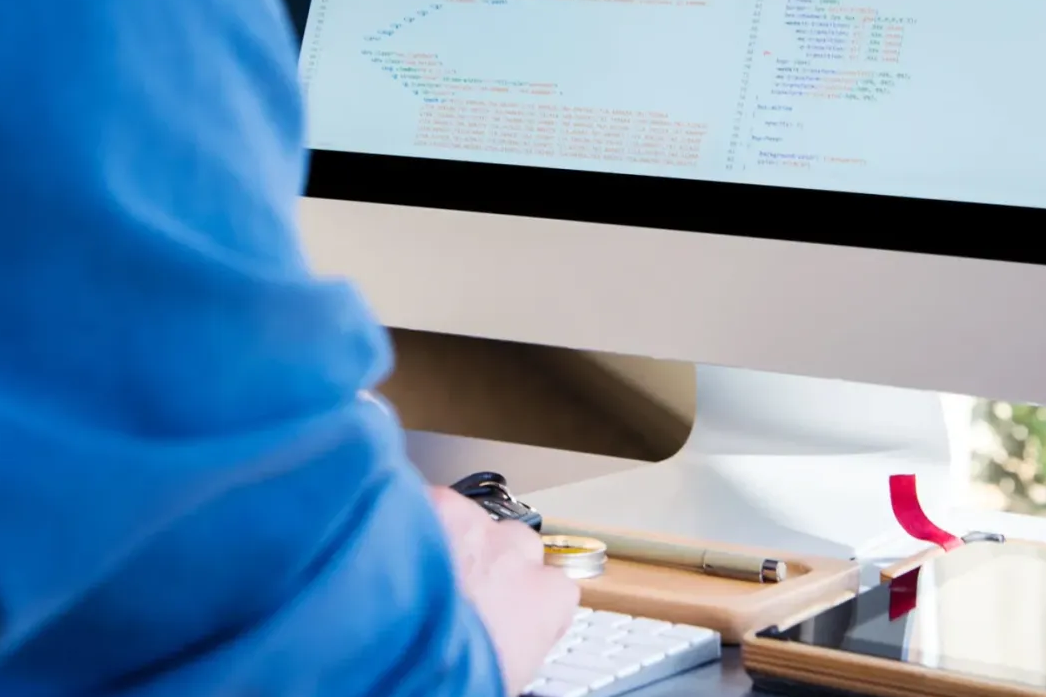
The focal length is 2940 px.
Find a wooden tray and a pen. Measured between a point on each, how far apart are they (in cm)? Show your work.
Wooden tray: pixel (715, 591), depth ≈ 128.1 cm
Pen: pixel (688, 556), depth ≈ 133.3 cm
Gap across the image ≈ 1.1 cm
Depth gap = 133.3 − 128.1 = 5.2 cm
Distance = √(gap across the image² + depth gap²) = √(1.1² + 5.2²) = 5.3 cm
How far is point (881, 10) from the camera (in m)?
1.333
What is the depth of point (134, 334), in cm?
84.3
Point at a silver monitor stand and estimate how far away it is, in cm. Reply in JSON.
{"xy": [782, 468], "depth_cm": 148.5}
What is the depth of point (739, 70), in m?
1.365
